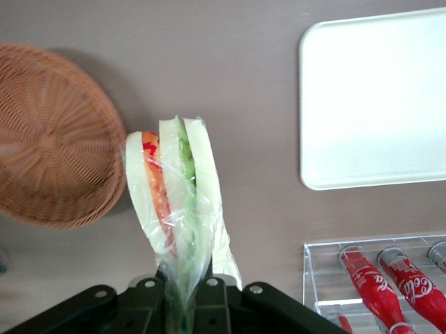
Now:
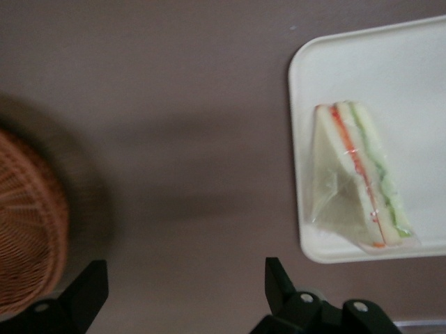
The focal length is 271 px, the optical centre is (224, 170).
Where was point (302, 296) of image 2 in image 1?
on the gripper
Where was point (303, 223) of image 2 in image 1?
[303, 161]
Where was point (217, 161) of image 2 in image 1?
[243, 111]
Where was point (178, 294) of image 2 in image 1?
hidden
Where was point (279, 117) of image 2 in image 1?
[290, 79]
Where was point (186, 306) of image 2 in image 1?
hidden
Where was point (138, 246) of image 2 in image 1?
hidden
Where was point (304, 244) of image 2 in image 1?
[303, 177]
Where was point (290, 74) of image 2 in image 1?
[301, 48]
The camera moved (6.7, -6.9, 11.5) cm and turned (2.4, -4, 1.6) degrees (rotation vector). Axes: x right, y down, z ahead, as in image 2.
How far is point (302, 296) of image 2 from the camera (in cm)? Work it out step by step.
Match in image 1: it moves with the camera, so can't triangulate
Depth by eye ≈ 10.6 cm
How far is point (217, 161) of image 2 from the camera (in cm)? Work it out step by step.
Match in image 1: (243, 111)
Lens distortion: small
Corrected for the turn = (243, 111) rotated by (-2.4, 4, -1.6) degrees = (260, 122)
Parallax in x = 260 − 217 = 43 px
Pixels from centre = 260 − 224 = 36 px
Depth = (focal length × move right − pixels from centre × move ahead) ÷ parallax = (271 × 6.7 − 36 × 11.5) ÷ 43 = (1815.7 − 414) ÷ 43 = 1401.7 ÷ 43 = 32.6 cm
